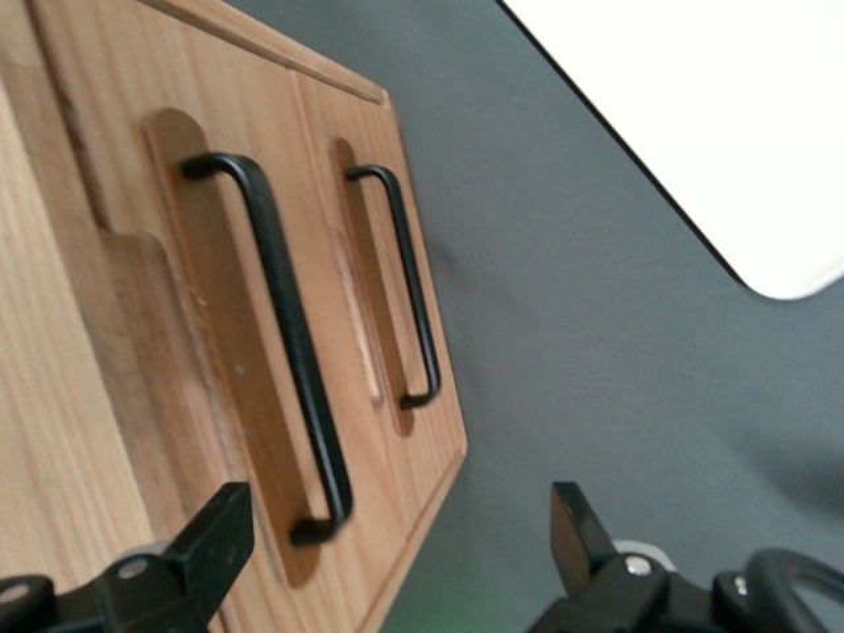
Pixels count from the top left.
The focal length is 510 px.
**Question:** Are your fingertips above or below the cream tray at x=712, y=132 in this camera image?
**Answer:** below

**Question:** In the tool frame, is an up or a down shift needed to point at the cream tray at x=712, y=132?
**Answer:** up

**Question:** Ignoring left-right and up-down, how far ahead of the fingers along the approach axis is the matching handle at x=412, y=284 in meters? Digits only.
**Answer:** 0.193

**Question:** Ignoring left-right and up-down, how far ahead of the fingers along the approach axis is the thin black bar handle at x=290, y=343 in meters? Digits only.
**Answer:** 0.053

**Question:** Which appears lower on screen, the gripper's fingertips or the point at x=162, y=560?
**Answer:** the point at x=162, y=560

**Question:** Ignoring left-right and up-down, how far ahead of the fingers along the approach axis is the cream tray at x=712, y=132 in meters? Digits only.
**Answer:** 0.242

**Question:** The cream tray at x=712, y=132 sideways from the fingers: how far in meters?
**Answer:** 0.220 right

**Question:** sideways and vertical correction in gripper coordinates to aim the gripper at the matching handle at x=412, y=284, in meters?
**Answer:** 0.002 left / 0.051 up

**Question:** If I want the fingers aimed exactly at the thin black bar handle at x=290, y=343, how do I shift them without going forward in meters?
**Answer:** 0.045 left / 0.036 up

